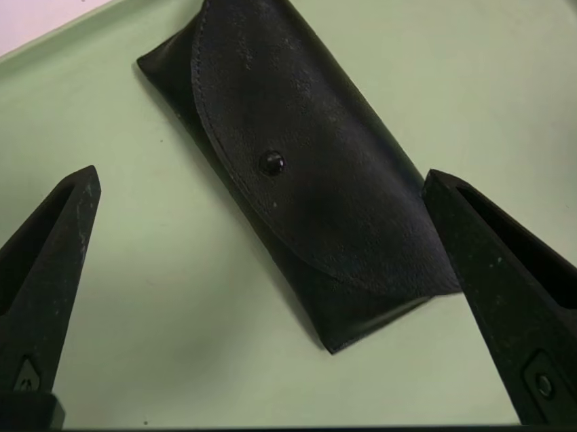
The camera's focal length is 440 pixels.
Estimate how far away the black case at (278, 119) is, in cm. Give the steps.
True size ~ 15.1 cm
Opposite edges: (203, 5), (406, 311)
Apparent size = sqrt((406 - 203)**2 + (311 - 5)**2) = 367 px
Distance = focal length * true size / apparent size = 440 * 15.1 / 367 = 18.1 cm
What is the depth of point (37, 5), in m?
0.232
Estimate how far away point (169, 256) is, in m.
0.202
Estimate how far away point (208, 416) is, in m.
0.189
